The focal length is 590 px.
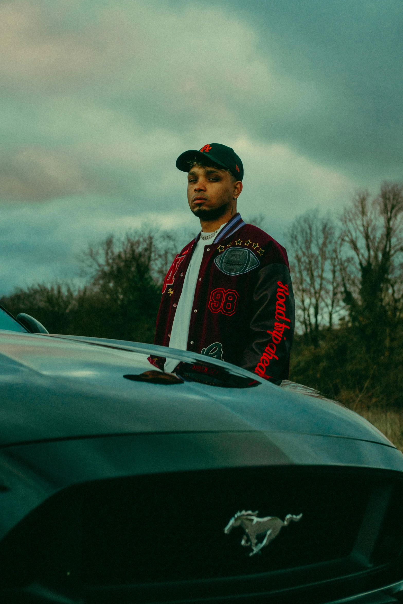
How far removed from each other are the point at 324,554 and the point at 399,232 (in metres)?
27.2

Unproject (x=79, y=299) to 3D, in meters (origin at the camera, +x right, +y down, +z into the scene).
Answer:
(-5.85, -0.12, 28.19)

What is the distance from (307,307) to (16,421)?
99.7 feet

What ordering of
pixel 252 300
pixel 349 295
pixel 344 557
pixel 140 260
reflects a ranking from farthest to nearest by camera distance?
pixel 140 260
pixel 349 295
pixel 252 300
pixel 344 557

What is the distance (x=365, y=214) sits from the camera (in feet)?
93.8

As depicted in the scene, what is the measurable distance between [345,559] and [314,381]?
15.4 m

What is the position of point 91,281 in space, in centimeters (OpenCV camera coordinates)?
(-607, -115, 3253)

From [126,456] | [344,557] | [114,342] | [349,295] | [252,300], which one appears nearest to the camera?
[126,456]

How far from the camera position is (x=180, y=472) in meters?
1.03

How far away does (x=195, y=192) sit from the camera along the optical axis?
10.7 ft

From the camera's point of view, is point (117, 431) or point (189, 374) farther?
point (189, 374)

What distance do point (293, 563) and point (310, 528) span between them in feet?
0.29

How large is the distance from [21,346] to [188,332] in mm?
1501

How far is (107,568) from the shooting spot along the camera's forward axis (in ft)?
3.27

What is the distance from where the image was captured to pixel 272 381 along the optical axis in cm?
185

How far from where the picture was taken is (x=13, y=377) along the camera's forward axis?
126 centimetres

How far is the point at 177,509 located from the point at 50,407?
31 cm

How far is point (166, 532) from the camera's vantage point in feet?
3.48

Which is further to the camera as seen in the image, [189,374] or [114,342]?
[114,342]

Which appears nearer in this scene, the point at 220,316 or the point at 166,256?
the point at 220,316

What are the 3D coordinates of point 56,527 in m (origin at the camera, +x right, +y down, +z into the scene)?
(-0.23, 0.37, 0.96)

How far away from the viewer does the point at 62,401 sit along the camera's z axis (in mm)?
1151

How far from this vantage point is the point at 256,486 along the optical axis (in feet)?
3.81
